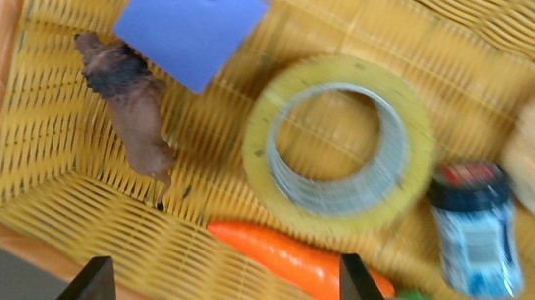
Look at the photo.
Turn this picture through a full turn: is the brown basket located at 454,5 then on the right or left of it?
right
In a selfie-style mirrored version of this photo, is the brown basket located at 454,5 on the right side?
no
